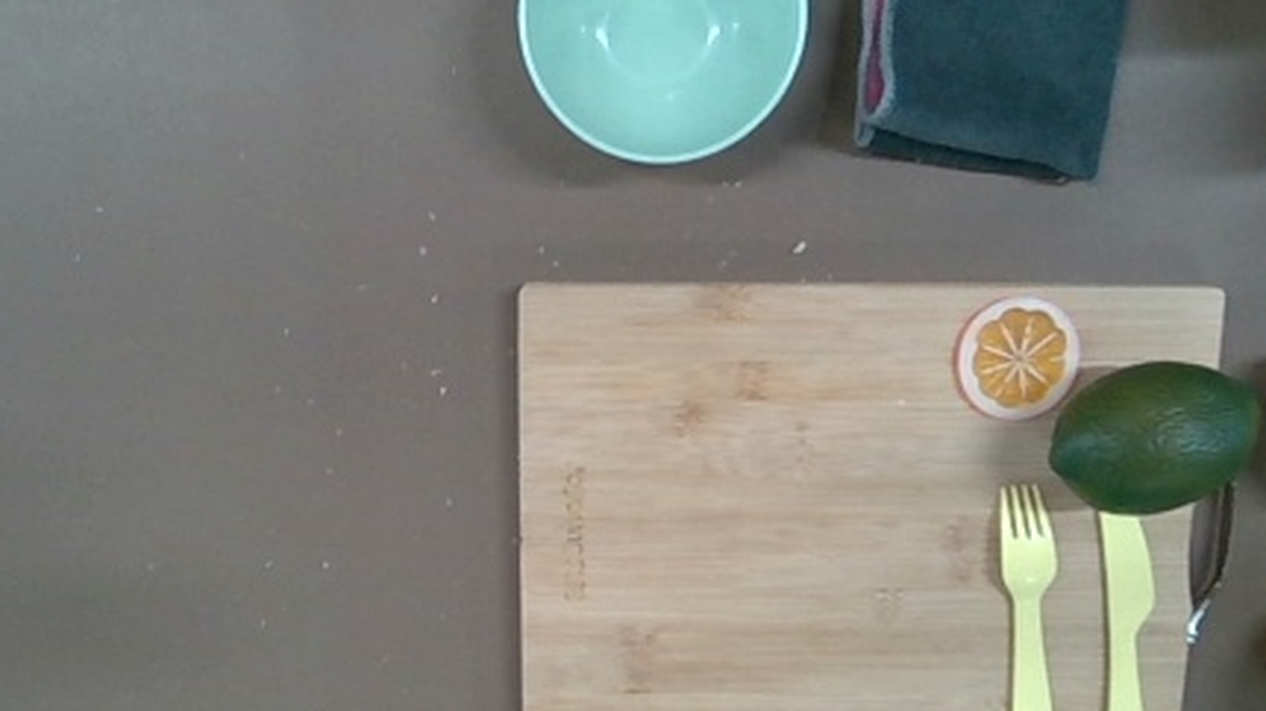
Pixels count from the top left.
10 cm of clearance, enough for the orange slice near (1017, 348)? Answer yes or no. yes
How far is the orange slice near (1017, 348) from the cutting board near (765, 477)? (Unit: cm) 13.1 cm
